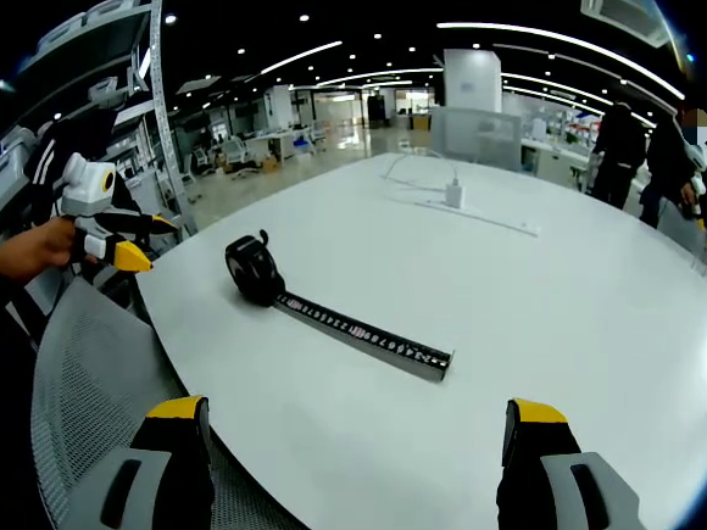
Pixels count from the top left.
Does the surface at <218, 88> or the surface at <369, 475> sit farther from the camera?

The surface at <218, 88>.

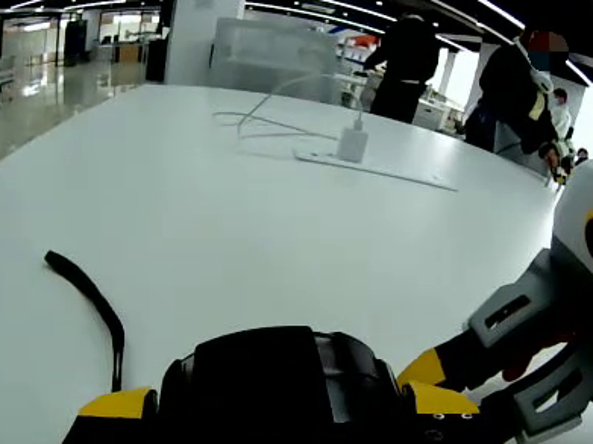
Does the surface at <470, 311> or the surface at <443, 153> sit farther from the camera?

The surface at <443, 153>.

